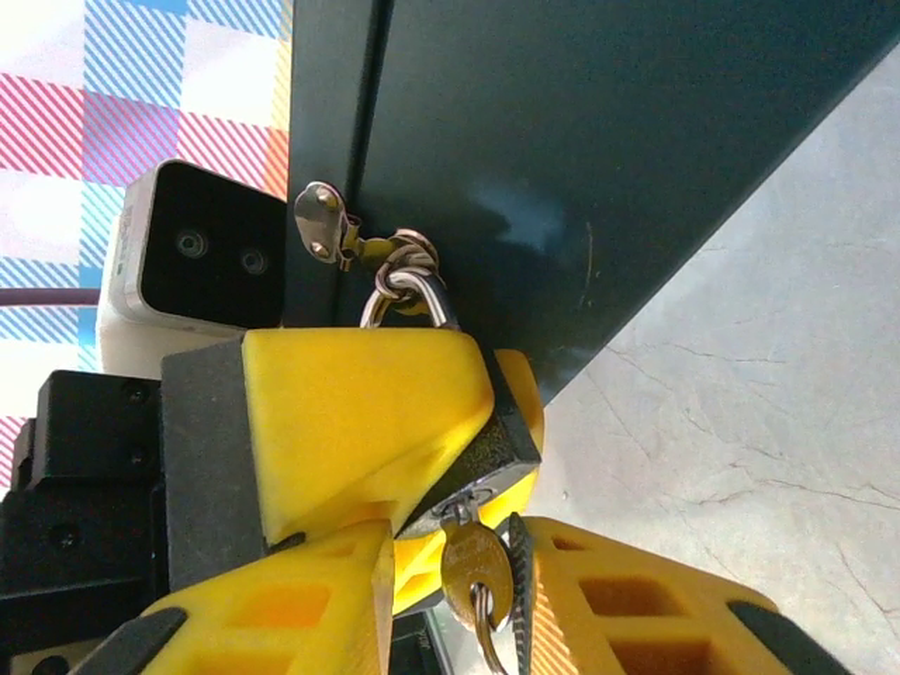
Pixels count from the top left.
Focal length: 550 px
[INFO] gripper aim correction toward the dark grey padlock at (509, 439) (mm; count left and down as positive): -9, -22
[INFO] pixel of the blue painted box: (591, 141)
